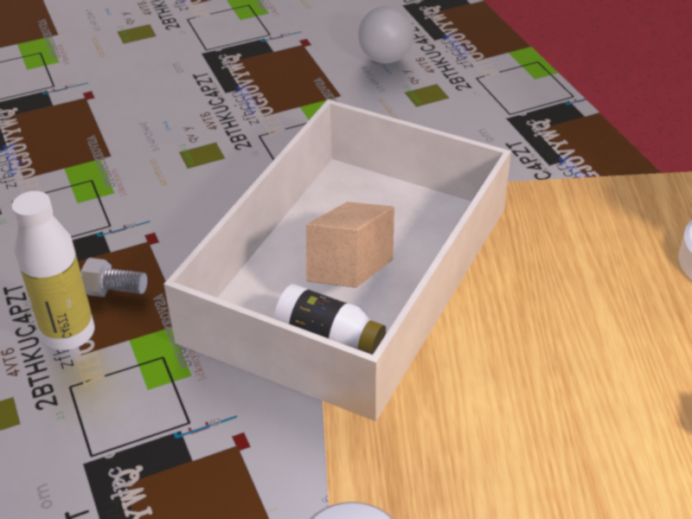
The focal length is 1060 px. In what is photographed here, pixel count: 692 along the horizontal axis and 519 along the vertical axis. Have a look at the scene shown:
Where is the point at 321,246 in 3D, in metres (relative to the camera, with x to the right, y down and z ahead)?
(-0.022, -0.011, 0.932)

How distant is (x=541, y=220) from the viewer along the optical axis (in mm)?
1067

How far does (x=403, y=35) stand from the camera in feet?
4.056

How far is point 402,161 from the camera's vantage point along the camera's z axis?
109.4 cm

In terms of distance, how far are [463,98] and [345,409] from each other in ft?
1.549

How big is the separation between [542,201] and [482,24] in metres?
0.346

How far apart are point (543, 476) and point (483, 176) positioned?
332 mm

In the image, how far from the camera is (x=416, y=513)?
82.2 cm

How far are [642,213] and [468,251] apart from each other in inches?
7.99

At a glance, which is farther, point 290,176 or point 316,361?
point 290,176

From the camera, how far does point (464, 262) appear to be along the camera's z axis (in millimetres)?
994

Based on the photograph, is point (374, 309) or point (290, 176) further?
point (290, 176)

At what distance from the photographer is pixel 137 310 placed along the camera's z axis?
0.985 meters

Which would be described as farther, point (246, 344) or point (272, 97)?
point (272, 97)

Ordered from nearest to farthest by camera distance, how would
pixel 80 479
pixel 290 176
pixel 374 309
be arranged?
1. pixel 80 479
2. pixel 374 309
3. pixel 290 176

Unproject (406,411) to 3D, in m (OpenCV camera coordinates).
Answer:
(0.051, 0.128, 0.894)

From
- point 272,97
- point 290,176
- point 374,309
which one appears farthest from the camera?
point 272,97

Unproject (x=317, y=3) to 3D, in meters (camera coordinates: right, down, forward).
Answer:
(-0.038, -0.334, 1.384)

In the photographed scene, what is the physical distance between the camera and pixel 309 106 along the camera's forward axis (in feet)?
3.990

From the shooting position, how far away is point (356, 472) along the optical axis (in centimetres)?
85.0

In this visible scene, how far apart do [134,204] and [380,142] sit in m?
0.261

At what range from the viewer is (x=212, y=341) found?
3.033 ft

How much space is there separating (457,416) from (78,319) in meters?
0.341
